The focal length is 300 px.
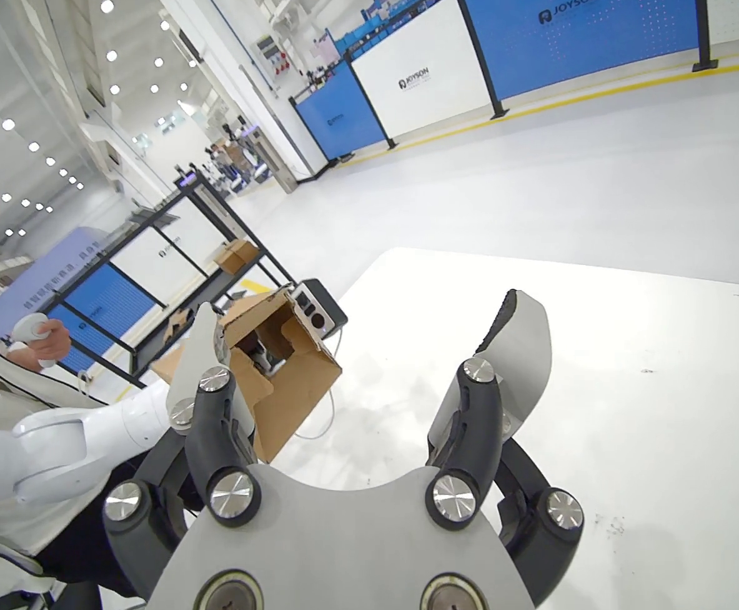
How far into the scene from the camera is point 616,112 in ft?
5.982

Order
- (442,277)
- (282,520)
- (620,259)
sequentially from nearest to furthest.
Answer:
(282,520)
(442,277)
(620,259)

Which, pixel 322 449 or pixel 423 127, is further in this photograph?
pixel 423 127

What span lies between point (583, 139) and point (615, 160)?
14.71 inches

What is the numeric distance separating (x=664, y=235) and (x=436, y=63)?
2504 mm

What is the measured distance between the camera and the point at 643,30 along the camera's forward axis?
5.698 feet

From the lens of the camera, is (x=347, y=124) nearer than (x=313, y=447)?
No

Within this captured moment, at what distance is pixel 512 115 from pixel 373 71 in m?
1.503

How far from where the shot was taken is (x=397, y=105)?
3.169 metres

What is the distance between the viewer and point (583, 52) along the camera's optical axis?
79.44 inches

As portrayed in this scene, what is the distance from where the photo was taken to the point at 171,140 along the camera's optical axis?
14.649 feet

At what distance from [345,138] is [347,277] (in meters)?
2.649

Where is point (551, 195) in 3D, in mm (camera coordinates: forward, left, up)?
(1635, -977, 585)

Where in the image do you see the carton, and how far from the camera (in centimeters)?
(286,377), 18.6 centimeters

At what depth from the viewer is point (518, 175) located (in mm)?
1918

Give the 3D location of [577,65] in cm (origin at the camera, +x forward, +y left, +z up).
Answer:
(210.0, -153.6, 175.8)

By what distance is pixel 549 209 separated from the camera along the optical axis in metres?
1.573

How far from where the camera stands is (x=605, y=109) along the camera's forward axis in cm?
191.3
